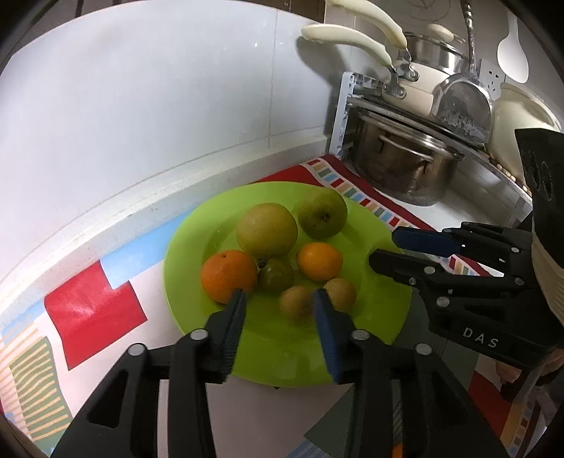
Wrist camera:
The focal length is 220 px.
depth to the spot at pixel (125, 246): 17.5 centimetres.
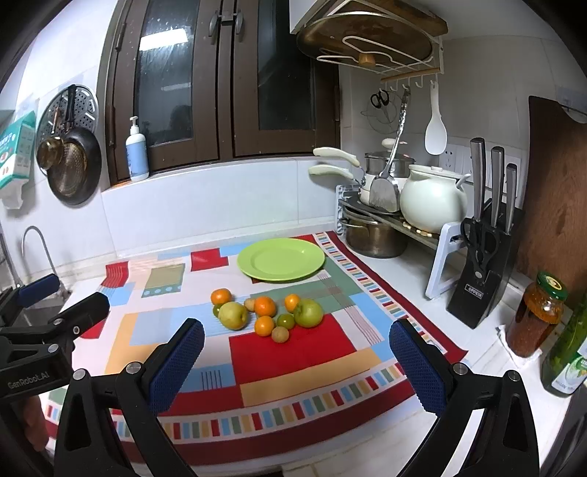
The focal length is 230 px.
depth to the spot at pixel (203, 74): 46.6 centimetres.
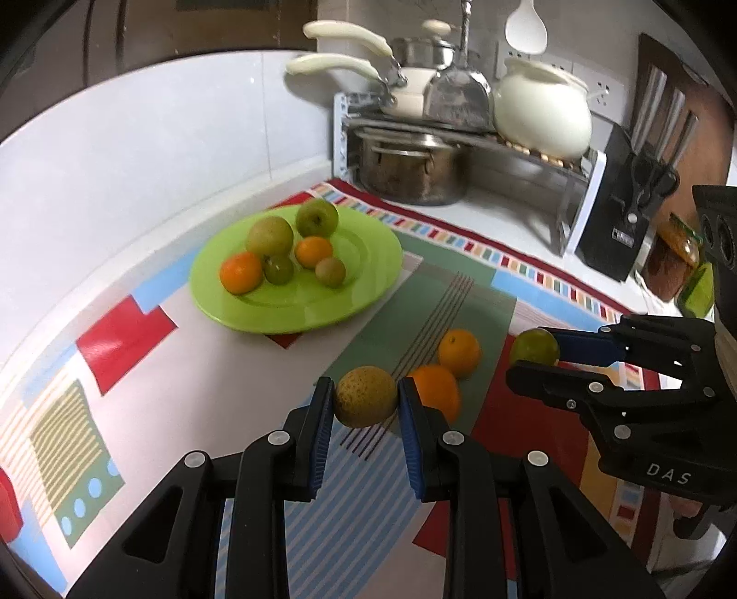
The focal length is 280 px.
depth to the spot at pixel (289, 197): 38.1 centimetres.
